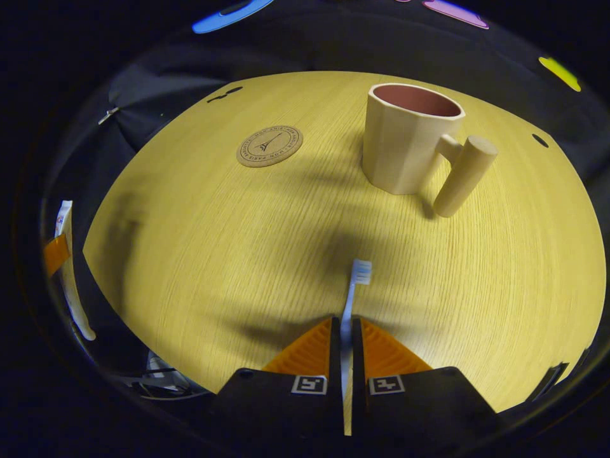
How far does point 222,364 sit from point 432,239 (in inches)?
9.12

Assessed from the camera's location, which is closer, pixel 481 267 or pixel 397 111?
pixel 397 111

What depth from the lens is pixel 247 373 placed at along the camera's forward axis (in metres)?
0.067

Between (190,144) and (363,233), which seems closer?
(363,233)

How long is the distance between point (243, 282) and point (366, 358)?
0.123m

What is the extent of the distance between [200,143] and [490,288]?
47.6 centimetres

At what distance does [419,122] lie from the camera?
102 mm

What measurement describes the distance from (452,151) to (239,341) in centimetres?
23.6

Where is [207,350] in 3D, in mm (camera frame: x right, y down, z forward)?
(-100, 125, 145)

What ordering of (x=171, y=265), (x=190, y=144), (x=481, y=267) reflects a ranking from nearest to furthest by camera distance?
(x=481, y=267), (x=171, y=265), (x=190, y=144)

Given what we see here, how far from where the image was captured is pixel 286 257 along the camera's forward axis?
172 mm

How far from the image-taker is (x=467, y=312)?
0.114 m

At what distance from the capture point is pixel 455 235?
147mm

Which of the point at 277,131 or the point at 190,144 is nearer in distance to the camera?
the point at 277,131

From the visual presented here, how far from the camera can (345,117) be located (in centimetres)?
25.9

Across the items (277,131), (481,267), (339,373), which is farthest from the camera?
(277,131)

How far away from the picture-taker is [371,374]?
0.068m

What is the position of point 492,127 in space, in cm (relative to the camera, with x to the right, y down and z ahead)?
(33.3, -22.8, 21.0)

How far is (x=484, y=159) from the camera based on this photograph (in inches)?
3.02

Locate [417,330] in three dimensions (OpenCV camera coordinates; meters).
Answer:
(0.082, 0.089, 0.120)

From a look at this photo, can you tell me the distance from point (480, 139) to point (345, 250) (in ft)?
0.454

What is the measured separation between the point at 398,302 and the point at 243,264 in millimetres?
137

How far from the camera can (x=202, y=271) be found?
18.5 centimetres
